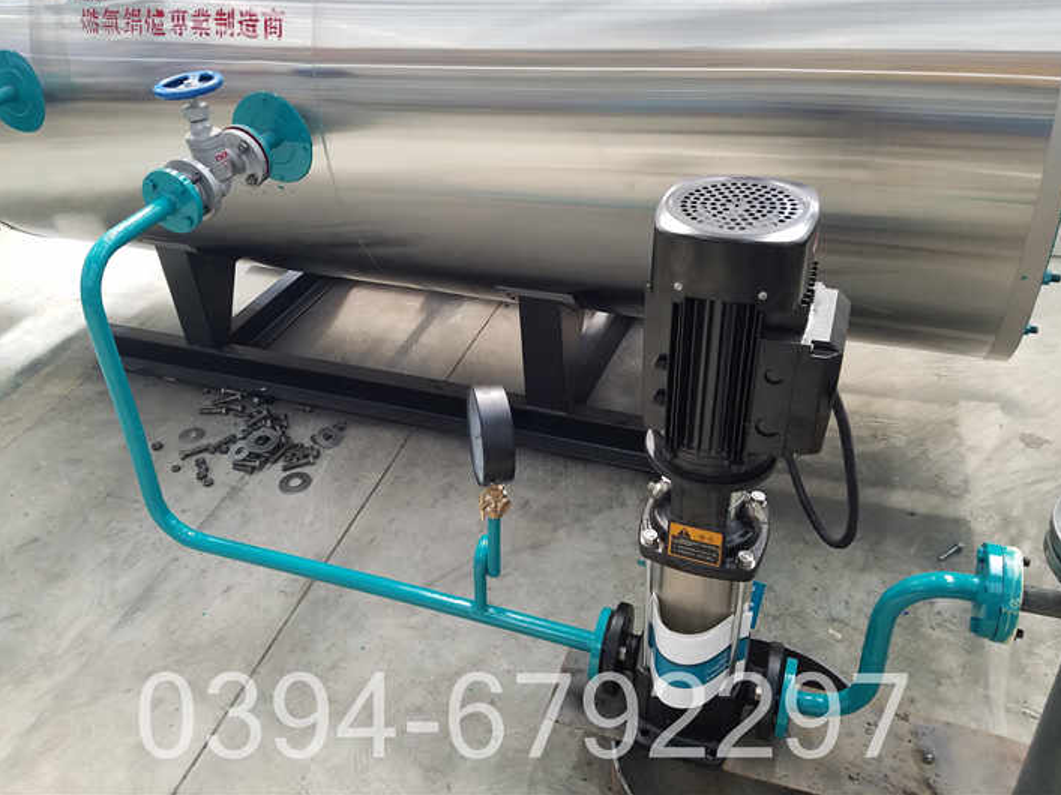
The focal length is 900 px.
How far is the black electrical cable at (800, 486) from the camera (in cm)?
106.2
